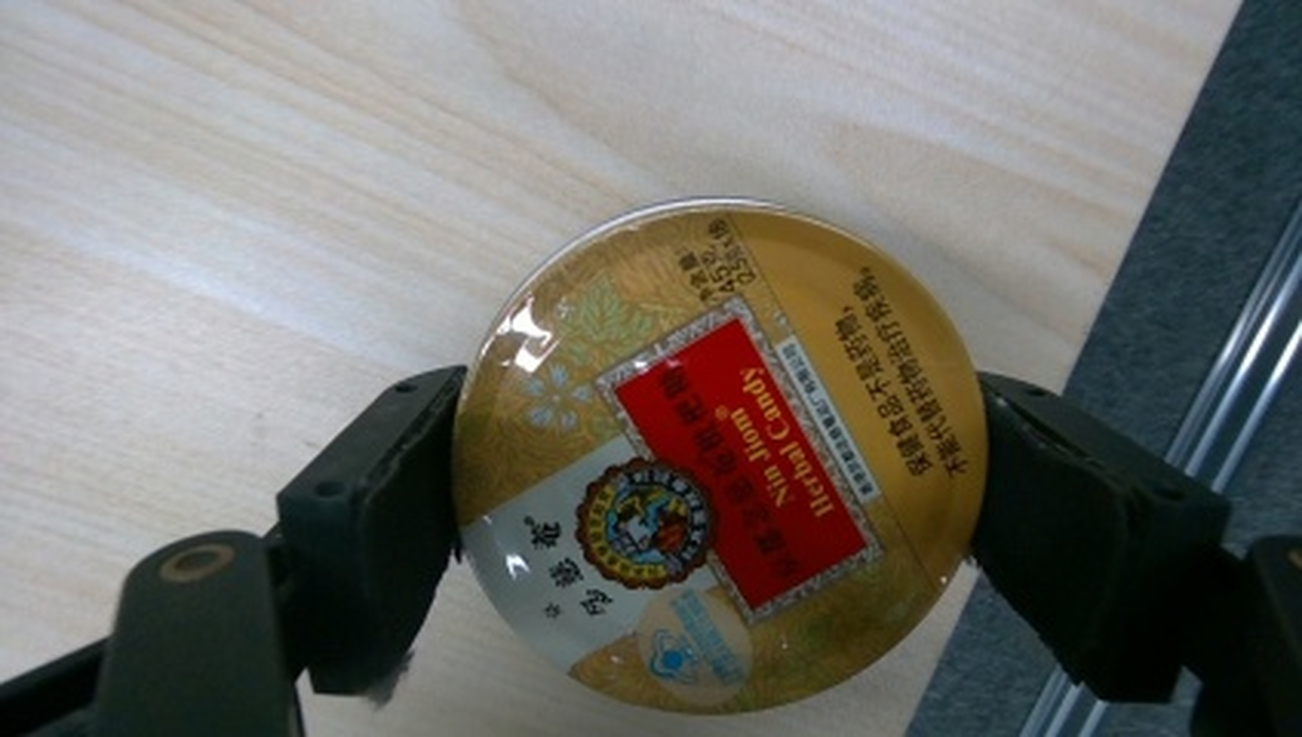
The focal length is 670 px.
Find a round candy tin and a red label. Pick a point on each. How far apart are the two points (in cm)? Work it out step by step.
Round candy tin: at (720, 452), depth ≈ 7.4 cm
Red label: at (707, 406), depth ≈ 7.3 cm
Gap across the image ≈ 0.5 cm
Depth gap = 7.4 - 7.3 = 0.1 cm
Total distance = √(gap across the image² + depth gap²) = √(0.5² + 0.1²) = 0.5 cm
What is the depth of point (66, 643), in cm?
12.0
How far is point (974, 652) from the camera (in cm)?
82.1
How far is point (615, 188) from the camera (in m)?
0.115
